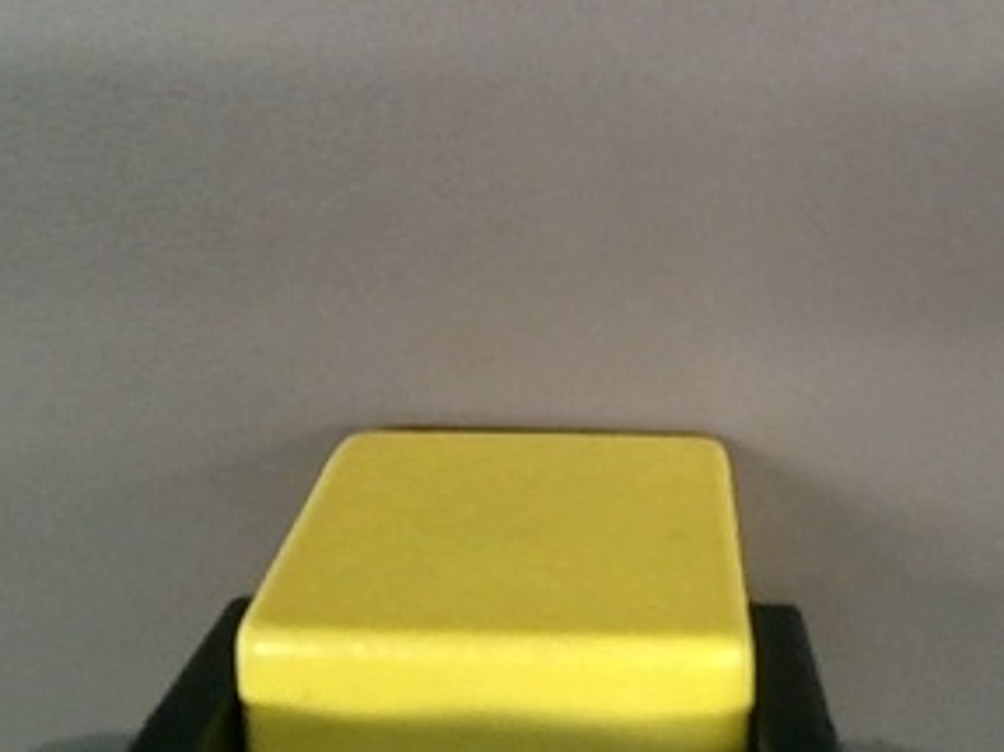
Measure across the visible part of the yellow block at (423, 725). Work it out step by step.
Actual size: about 4.8 cm
Opposite edges: (246, 725), (746, 725)
Size in pixels = 746 - 246 = 500 px
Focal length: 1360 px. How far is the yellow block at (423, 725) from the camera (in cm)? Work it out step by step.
Depth = focal length * actual size / size in pixels = 1360 * 4.8 / 500 = 13.1 cm
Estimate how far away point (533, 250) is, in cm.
17.2
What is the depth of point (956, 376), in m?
0.170
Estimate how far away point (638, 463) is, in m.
0.166
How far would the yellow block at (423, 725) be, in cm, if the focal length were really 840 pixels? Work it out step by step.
Depth = focal length * actual size / size in pixels = 840 * 4.8 / 500 = 8.1 cm
